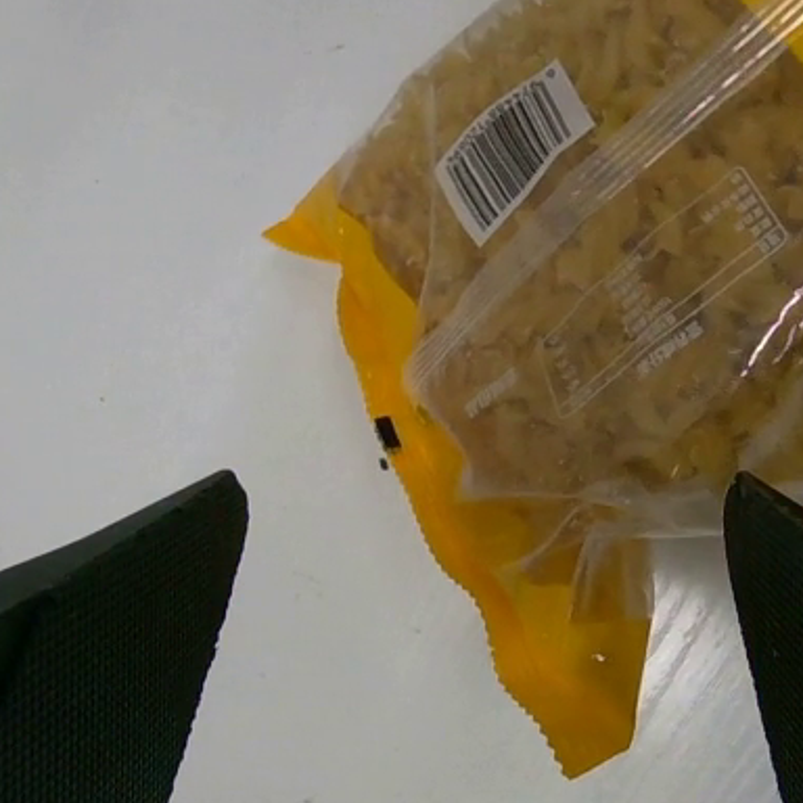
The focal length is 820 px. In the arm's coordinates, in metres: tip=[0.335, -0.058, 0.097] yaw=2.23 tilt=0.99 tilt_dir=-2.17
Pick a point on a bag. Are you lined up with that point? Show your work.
Bag: pixel (793, 189)
Spot straight below the gripper: (530, 481)
Error right in the image ~ 0.054 m
Error up in the image ~ 0.052 m
Image right, in the arm's axes = (cos(yaw), sin(yaw)) = (cos(2.23), sin(2.23)) = (-0.612, 0.790)
Image up, in the arm's axes = (-sin(yaw), cos(yaw)) = (-0.790, -0.612)
Move = error right * image right + error up * image up = 0.054 * (-0.612, 0.790) + 0.052 * (-0.790, -0.612) = (-0.074, 0.011) m
New position = tip + move = (0.335, -0.058) + (-0.074, 0.011) = (0.261, -0.047) m
Length of the move = sqrt((-0.074)**2 + 0.011**2) = 0.075 m
Lined up (within 0.02 m)? 0.075 >= 0.02, so no
